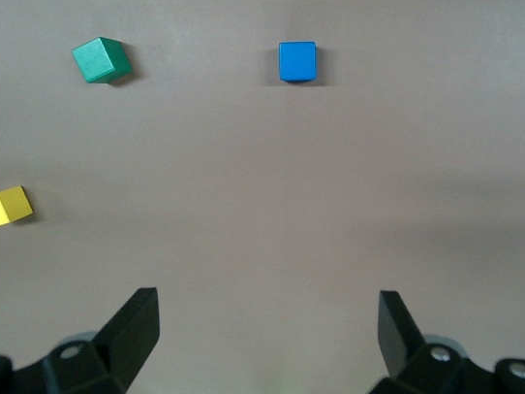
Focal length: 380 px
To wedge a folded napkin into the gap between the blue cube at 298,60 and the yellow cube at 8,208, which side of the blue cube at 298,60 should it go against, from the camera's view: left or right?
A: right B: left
B: left

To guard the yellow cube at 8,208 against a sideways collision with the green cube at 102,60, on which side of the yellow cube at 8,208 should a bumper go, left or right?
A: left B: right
B: right

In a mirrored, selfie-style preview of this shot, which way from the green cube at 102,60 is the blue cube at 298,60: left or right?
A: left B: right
A: left

